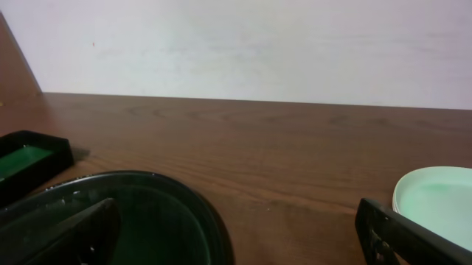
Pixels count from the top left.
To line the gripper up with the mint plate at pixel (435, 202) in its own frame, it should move 24.5 centimeters to the right and 12.8 centimeters down.
